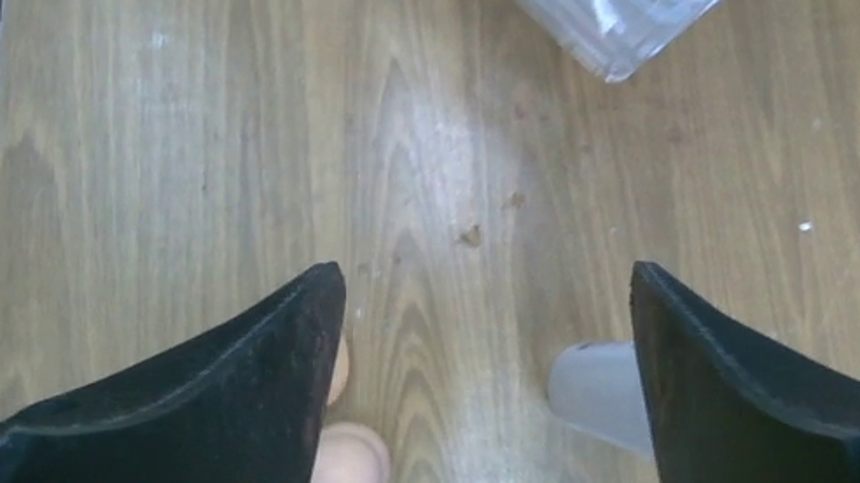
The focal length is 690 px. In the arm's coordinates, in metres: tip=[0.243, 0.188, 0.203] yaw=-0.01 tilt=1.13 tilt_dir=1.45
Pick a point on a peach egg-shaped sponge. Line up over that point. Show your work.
Peach egg-shaped sponge: at (350, 482)
Going straight down, the gripper lands at: (412, 325)
Error right in the image ~ -0.026 m
Error up in the image ~ -0.061 m
Image right, in the arm's axes = (cos(yaw), sin(yaw)) = (cos(-0.01), sin(-0.01)) = (1.000, -0.010)
Image up, in the arm's axes = (-sin(yaw), cos(yaw)) = (0.010, 1.000)
Move = error right * image right + error up * image up = -0.026 * (1.000, -0.010) + (-0.061) * (0.010, 1.000) = (-0.027, -0.061) m
Target = tip + move = (0.243, 0.188) + (-0.027, -0.061) = (0.216, 0.127) m
Distance to move = sqrt((-0.027)**2 + (-0.061)**2) = 0.067 m
Lined up before the move (within 0.02 m)? 0.067 >= 0.02, so no
